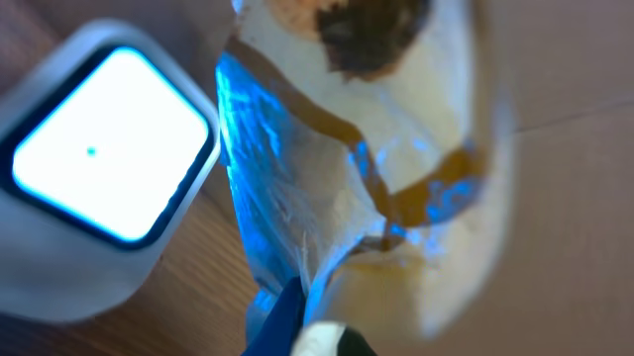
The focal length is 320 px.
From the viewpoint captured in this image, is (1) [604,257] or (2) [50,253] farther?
(1) [604,257]

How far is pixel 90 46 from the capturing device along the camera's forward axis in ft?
0.45

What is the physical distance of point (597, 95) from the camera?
0.19m

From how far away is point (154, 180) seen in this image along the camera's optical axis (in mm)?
158

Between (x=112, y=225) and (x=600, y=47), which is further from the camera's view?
(x=600, y=47)

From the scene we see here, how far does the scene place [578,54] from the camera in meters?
0.18

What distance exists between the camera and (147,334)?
0.21 meters

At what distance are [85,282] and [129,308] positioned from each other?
0.253ft

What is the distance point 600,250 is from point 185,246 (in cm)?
35.1

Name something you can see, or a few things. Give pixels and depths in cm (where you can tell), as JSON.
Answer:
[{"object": "bag", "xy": [397, 148]}, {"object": "scanner", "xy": [99, 178], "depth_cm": 13.9}]

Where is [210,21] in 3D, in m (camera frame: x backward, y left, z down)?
(-0.198, 0.064, -0.097)

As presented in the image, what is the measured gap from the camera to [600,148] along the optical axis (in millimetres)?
214

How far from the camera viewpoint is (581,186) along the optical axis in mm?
236

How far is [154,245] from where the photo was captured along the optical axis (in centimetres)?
15.7

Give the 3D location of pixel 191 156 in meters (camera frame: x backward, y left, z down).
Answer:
(-0.174, 0.067, -0.011)

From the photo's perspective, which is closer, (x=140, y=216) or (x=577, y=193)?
(x=140, y=216)

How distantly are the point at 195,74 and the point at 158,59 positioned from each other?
6.3 centimetres

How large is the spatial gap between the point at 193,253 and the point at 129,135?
13.5 centimetres
